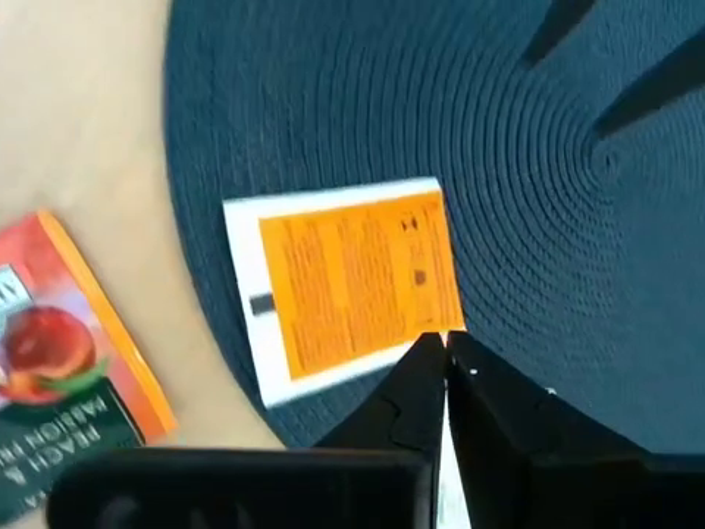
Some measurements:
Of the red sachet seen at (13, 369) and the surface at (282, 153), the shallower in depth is the red sachet seen at (13, 369).
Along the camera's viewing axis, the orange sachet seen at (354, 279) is eighteen centimetres out.
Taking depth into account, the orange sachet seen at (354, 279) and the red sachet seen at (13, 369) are eleven centimetres apart.
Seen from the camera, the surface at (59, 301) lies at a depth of fifteen centimetres.
